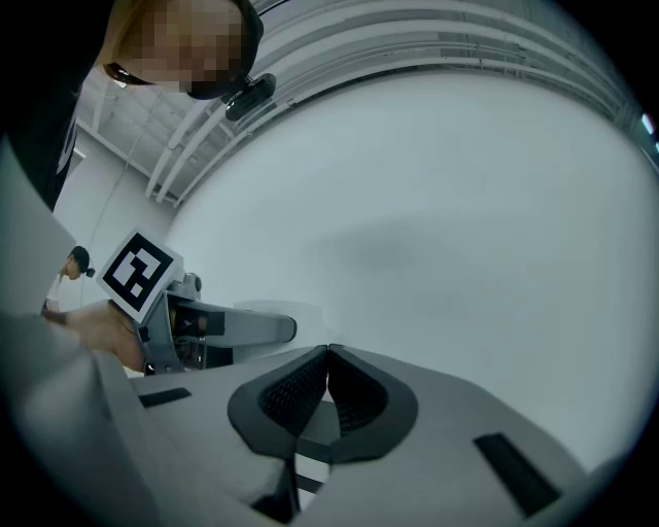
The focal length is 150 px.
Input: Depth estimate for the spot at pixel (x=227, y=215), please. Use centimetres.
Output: 54.7
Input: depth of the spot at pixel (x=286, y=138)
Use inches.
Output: 23.9
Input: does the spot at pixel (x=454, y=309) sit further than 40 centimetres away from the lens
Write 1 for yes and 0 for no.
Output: 0
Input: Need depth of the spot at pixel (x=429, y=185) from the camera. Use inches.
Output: 9.8
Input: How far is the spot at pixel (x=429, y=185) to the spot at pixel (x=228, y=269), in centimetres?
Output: 54.3
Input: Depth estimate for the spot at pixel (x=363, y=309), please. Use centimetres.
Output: 22.6
